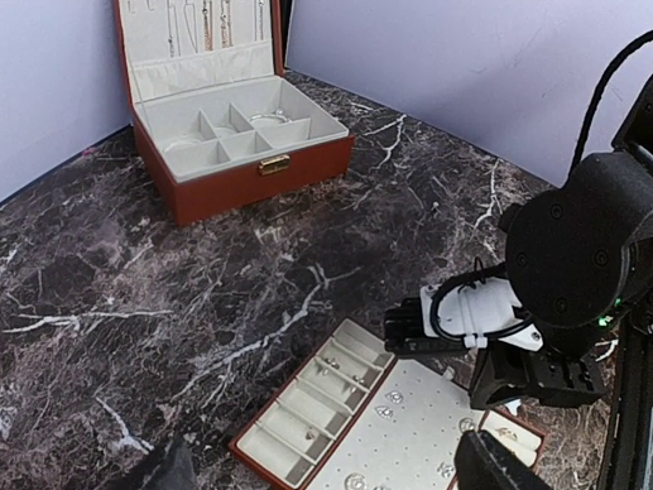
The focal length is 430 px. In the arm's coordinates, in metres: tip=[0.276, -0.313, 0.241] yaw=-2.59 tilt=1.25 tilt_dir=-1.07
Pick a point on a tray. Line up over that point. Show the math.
Tray: pixel (302, 422)
Going straight down, the gripper lands: below the picture
Gap right in the picture ≈ 0.013 m
Gap up in the picture ≈ 0.094 m
Picture right, in the arm's axes = (cos(yaw), sin(yaw)) = (cos(-2.59), sin(-2.59)) = (-0.852, -0.524)
Picture up, in the arm's axes = (-sin(yaw), cos(yaw)) = (0.524, -0.852)
Move = gap right × picture right + gap up × picture up = 0.013 × (-0.852, -0.524) + 0.094 × (0.524, -0.852) = (0.038, -0.087) m
New position = tip + move = (0.276, -0.313) + (0.038, -0.087) = (0.314, -0.400) m
Distance to move = √(0.038² + (-0.087)²) = 0.095 m
Lined up before moving (within 0.02 m)? 0.095 ≥ 0.02, so no
